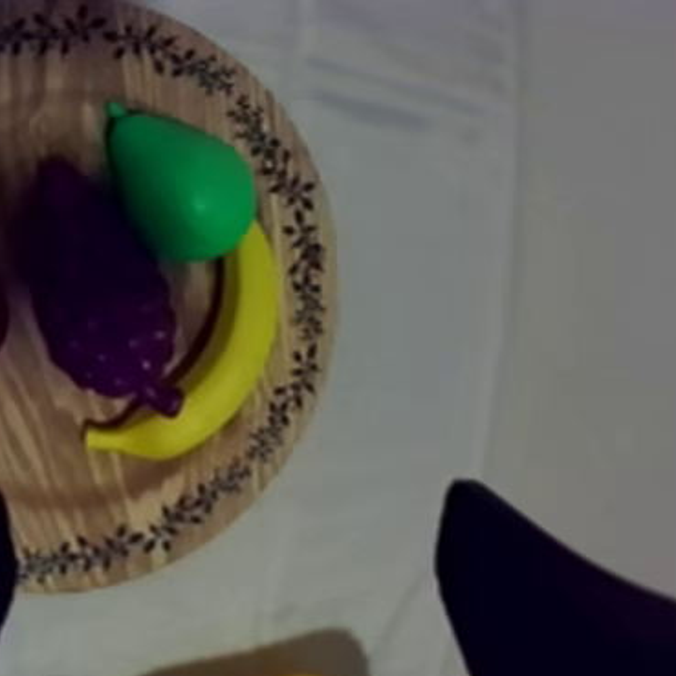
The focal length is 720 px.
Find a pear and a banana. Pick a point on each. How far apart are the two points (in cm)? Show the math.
Pear: at (180, 173), depth ≈ 30.4 cm
Banana: at (154, 436), depth ≈ 34.9 cm
Offset across the image ≈ 12.1 cm
Depth offset = 34.9 − 30.4 = 4.5 cm
Straight-line distance = √(offset across the image² + depth offset²) = √(12.1² + 4.5²) = 12.9 cm
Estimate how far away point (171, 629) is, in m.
0.40
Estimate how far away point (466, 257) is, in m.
0.47
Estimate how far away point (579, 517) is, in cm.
47.7
